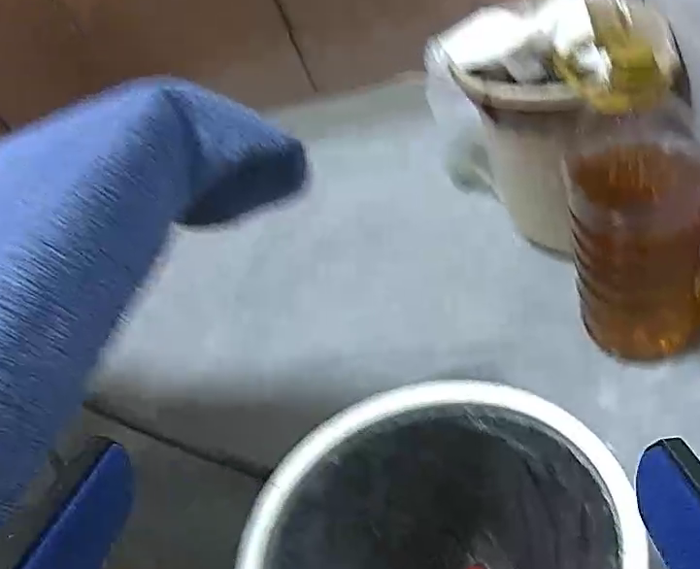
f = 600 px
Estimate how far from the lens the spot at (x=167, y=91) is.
16.1 inches
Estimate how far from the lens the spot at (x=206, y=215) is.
18.4 inches
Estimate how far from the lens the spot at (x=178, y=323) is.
38.2 inches
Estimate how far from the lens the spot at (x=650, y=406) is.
23.1 inches
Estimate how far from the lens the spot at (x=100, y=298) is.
12.9 inches
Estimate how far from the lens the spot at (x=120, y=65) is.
44.8 inches
